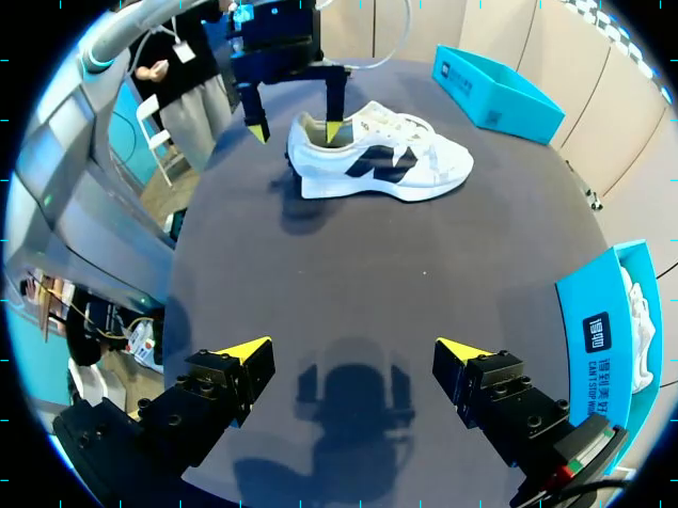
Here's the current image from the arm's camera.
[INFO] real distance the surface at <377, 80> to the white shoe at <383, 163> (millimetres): 504
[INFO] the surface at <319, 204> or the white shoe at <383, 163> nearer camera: white shoe at <383, 163>
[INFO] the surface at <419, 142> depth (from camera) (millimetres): 257
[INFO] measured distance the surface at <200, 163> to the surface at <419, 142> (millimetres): 1071
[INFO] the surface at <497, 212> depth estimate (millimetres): 306
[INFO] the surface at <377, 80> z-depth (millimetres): 542
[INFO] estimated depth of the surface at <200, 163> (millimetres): 902
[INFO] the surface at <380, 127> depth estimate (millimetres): 246
